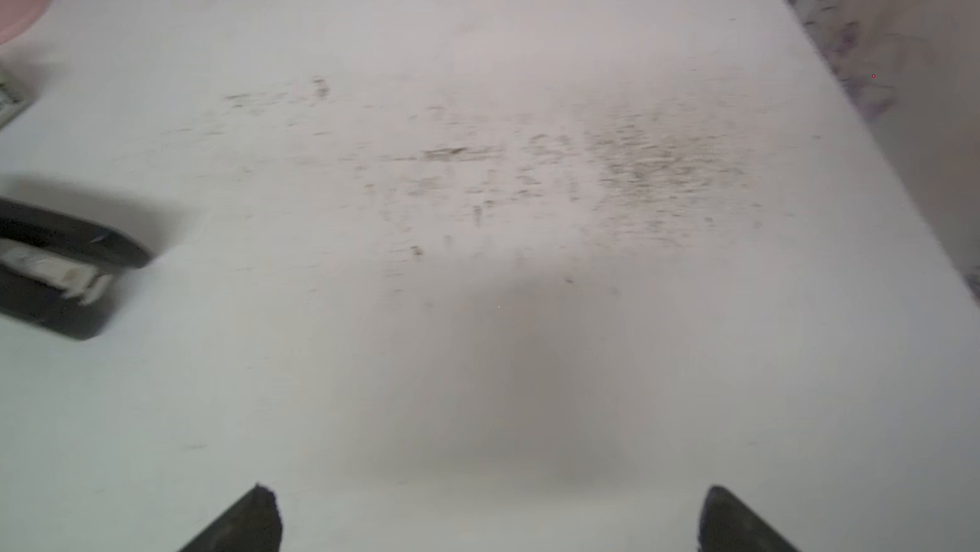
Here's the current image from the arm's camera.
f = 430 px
vertical error from the gripper's centerline to the black stapler at x=29, y=261, wrist view (cm; count up as positive): 0.3
the black stapler at x=29, y=261 side-to-side offset from the jaws (cm; use signs: + is right): -20.6
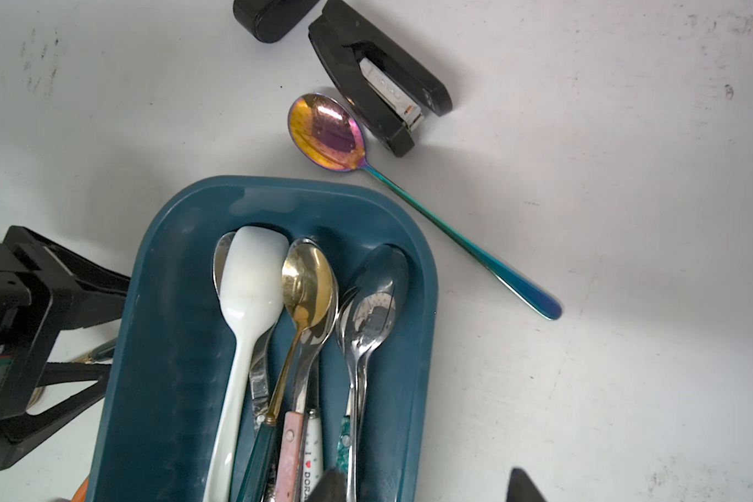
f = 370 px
vertical error from the gripper's centerline to the black stapler at x=382, y=81, wrist view (cm; use signs: + is up): 8.8
the black stapler at x=382, y=81 side-to-side offset from the jaws (cm; positive means right): -2.1
